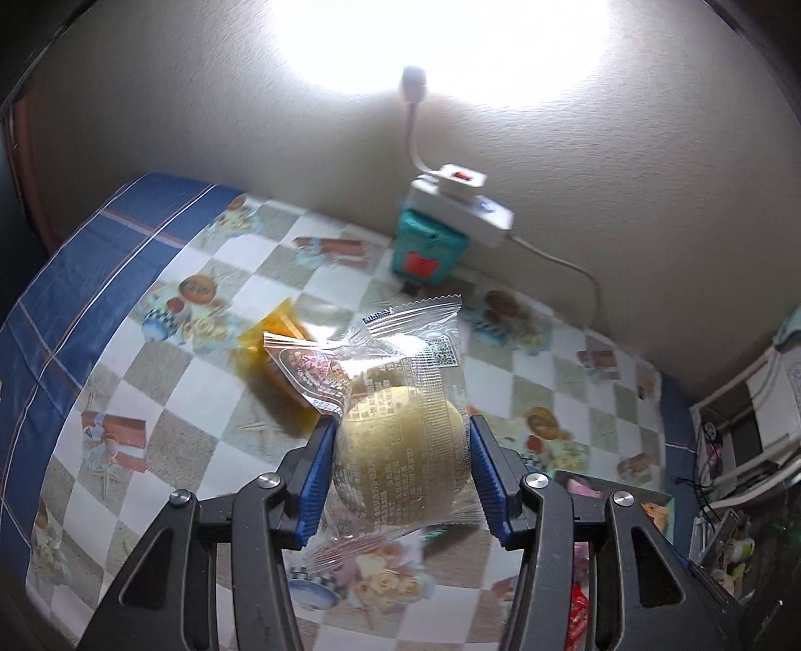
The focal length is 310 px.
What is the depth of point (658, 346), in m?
0.433
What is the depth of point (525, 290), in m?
0.433
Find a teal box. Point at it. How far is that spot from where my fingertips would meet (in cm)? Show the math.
Where the fingertips would meet: pixel (398, 424), depth: about 13.1 cm
Teal box: pixel (429, 247), depth: about 33.2 cm
Forward = object depth - fingertip depth = 33.2 - 13.1 = 20.1 cm
Right of the fingertips: about 3.5 cm
Down from the fingertips: about -14.3 cm
Distance = sqrt(forward^2 + right^2 + down^2) = sqrt(20.1^2 + 3.5^2 + (-14.3)^2) = 24.9 cm
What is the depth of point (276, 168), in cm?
36.5
